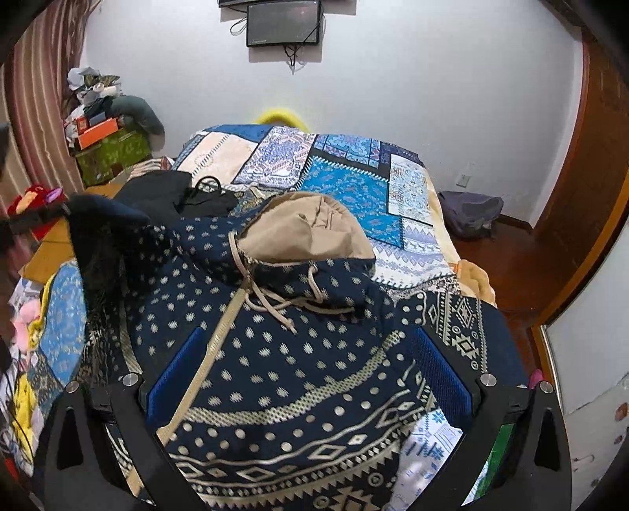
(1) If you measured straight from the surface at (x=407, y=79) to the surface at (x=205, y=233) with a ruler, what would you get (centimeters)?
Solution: 136.1 centimeters
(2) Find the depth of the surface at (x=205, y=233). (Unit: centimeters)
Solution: 31.0 centimeters
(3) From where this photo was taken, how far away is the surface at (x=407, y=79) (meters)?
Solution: 0.978 meters
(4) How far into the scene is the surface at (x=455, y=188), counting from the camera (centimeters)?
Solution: 140.8 centimeters
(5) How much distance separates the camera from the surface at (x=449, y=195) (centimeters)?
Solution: 126.0 centimeters
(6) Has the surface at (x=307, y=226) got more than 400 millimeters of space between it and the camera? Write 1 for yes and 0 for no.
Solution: 0
